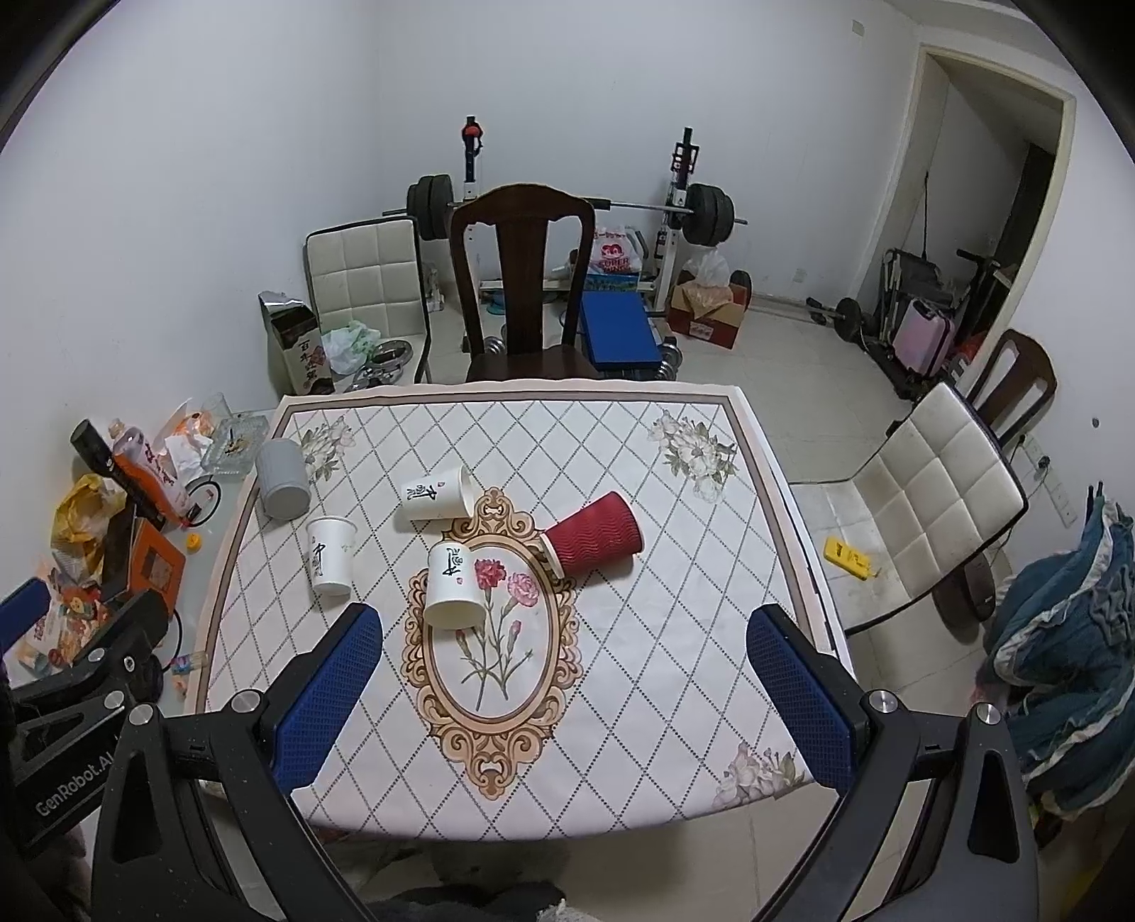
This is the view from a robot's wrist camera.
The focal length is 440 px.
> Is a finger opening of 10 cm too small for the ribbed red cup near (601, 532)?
no
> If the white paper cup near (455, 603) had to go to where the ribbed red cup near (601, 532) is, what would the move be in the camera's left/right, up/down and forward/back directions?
right 16.4 cm, up 7.3 cm and forward 5.7 cm
